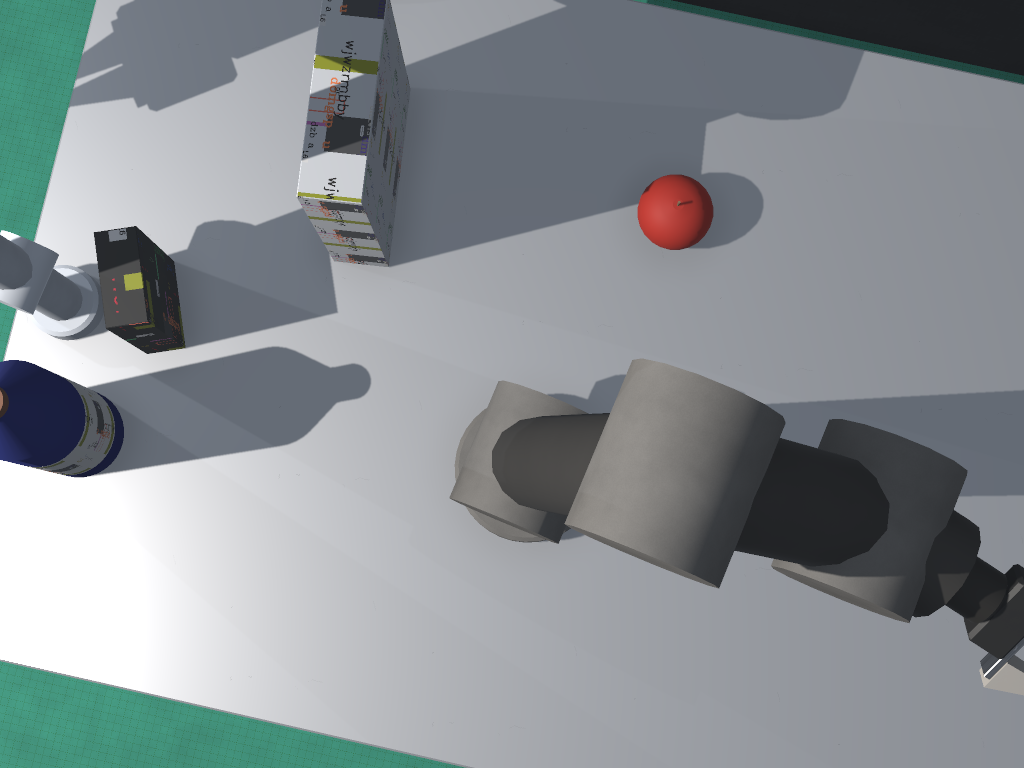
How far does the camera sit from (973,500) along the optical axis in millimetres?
1737

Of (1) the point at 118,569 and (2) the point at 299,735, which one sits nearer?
(1) the point at 118,569

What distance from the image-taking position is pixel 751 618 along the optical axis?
1726 mm

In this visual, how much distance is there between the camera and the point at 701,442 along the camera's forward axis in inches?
43.67

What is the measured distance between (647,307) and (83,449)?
56.6 centimetres

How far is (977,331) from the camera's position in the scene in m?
1.76

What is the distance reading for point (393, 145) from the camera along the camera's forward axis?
1.68 m

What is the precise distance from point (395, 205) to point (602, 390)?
279 mm

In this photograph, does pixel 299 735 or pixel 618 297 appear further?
pixel 299 735

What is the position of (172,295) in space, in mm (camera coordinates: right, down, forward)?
(-334, -87, 1729)

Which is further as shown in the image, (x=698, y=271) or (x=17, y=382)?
(x=698, y=271)

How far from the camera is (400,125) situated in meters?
1.73

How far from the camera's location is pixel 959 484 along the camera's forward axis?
4.200ft

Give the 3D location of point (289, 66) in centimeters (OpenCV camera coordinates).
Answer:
(-22.7, -32.4, 179.2)

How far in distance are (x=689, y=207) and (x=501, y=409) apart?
285mm

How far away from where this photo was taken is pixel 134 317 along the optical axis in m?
1.58
